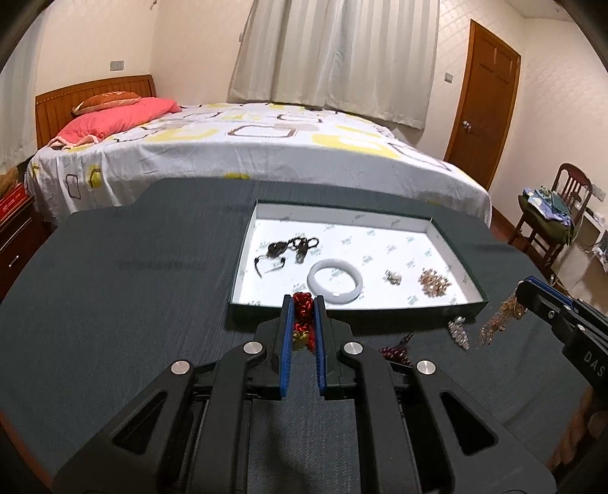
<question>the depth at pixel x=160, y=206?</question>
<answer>39.1 cm</answer>
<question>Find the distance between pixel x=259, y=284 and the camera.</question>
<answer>27.2 cm</answer>
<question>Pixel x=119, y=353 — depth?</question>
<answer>16.3 cm</answer>
